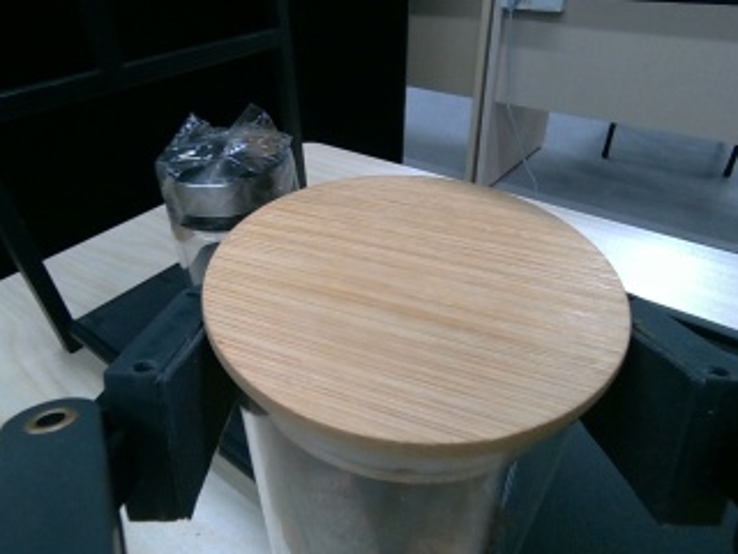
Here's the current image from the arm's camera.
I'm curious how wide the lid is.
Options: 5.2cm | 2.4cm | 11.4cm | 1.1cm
5.2cm
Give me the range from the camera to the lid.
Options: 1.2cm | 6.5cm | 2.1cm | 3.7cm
6.5cm
